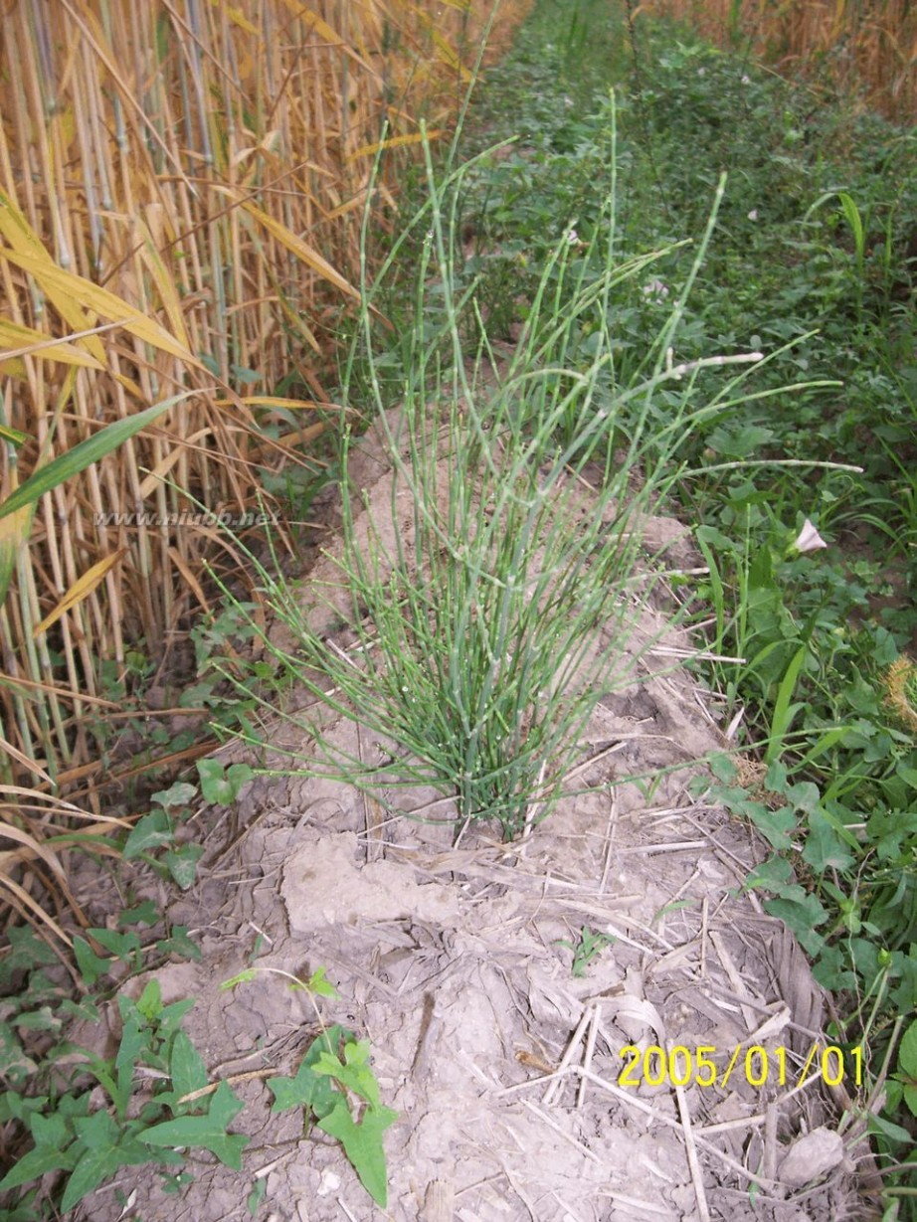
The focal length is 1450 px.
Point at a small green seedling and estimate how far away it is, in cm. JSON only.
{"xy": [334, 1088], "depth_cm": 68.8}
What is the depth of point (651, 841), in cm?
79.7
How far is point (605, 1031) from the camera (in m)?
0.718
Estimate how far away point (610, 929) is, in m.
0.751
